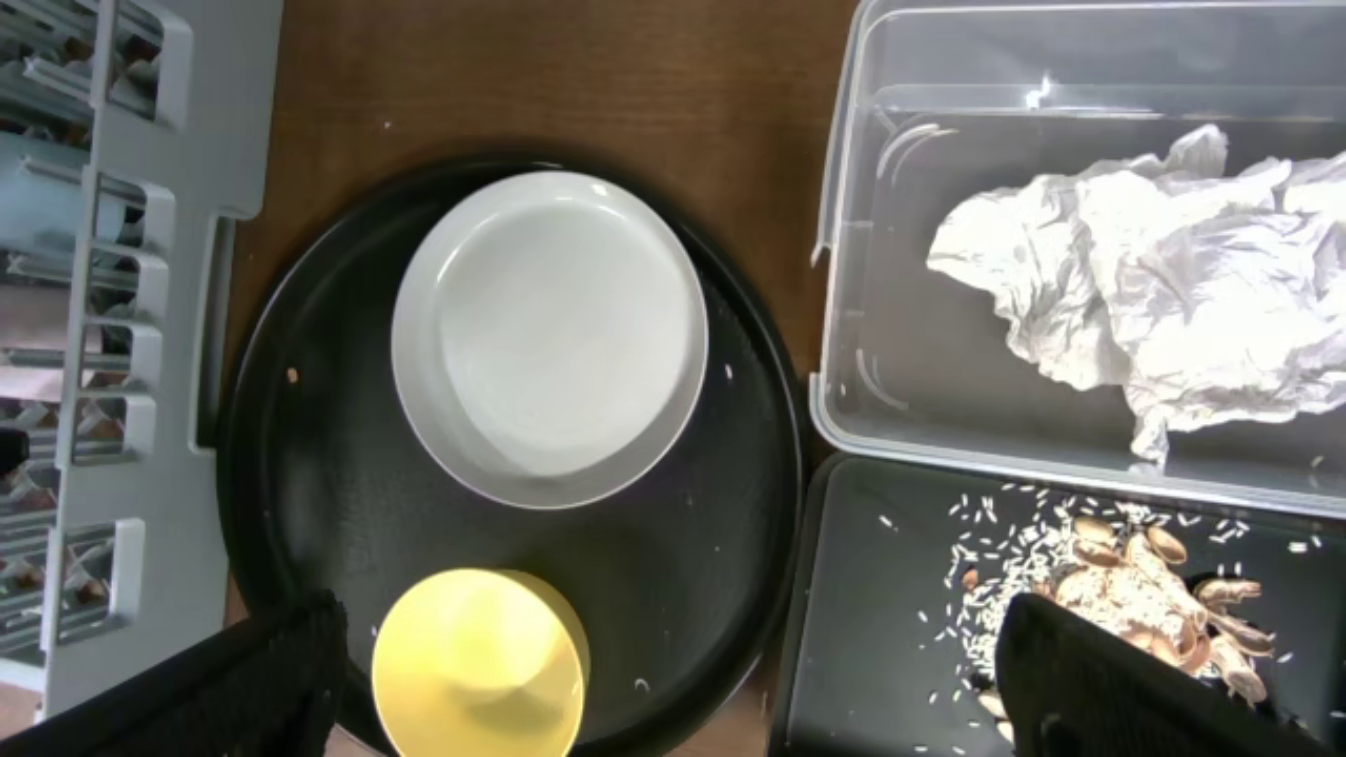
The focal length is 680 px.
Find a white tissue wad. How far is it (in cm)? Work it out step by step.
Pixel: (1157, 266)
Opposite edges: (1122, 162), (1202, 428)
Size in pixels = sqrt((1202 - 1122)^2 + (428 - 162)^2) = 278 px
Physical size ≈ 12.6 cm
Depth = focal length * physical size / size in pixels = 680 * 12.6 / 278 = 30.8 cm
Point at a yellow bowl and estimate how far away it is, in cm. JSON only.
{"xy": [484, 644], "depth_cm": 39.3}
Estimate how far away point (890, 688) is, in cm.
35.4
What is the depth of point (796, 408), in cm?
36.3
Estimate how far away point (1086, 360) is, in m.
0.32
